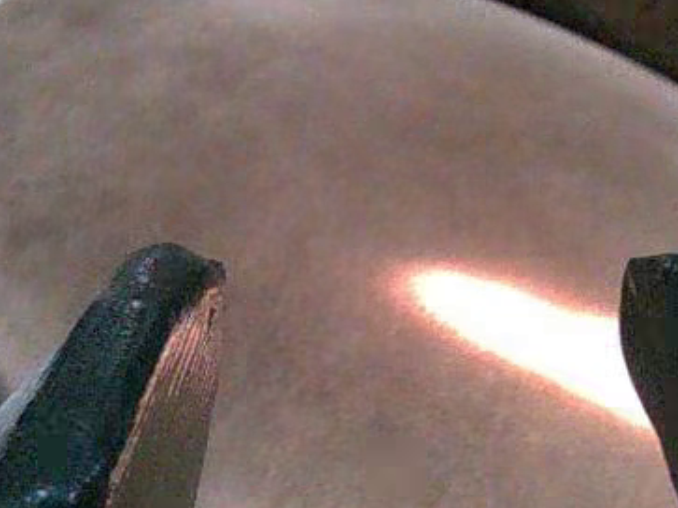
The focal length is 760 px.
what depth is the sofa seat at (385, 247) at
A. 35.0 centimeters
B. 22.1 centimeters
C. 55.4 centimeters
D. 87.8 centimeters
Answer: A.
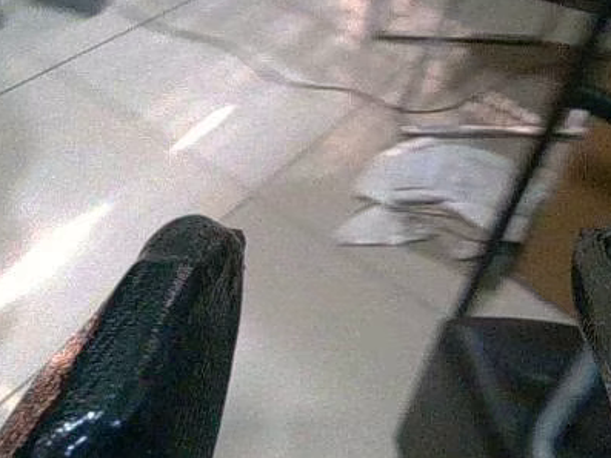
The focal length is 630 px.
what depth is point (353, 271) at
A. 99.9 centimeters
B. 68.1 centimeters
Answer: A.
